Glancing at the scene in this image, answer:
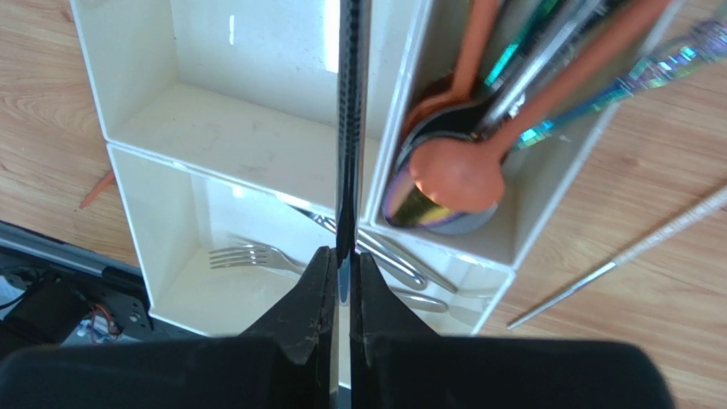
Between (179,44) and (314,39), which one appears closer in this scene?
(314,39)

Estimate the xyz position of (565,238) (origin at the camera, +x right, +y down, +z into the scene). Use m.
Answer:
(0.129, 0.022, 0.297)

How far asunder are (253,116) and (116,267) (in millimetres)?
309

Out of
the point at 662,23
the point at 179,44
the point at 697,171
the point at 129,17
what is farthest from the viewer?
the point at 179,44

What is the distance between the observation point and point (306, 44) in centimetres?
25.0

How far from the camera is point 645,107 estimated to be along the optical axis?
0.23m

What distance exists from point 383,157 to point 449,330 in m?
0.19

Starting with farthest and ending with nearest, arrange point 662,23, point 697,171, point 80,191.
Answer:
1. point 80,191
2. point 697,171
3. point 662,23

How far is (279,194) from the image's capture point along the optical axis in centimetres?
23.3

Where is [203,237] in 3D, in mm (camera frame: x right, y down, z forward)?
(-137, 28, 386)

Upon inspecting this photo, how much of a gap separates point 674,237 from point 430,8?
0.22 metres

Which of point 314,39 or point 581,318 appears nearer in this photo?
point 314,39

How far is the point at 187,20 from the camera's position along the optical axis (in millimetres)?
259

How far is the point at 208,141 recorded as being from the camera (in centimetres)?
25.2

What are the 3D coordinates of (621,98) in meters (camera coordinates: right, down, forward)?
(0.088, -0.037, 0.158)

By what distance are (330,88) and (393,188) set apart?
3.24 inches

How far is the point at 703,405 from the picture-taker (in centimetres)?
36.7

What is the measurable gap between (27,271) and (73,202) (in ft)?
0.53

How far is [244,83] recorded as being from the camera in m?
0.28

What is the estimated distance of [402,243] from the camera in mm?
330

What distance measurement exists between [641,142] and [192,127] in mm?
246

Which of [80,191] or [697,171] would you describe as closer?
[697,171]

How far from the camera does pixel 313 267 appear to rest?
0.12 m
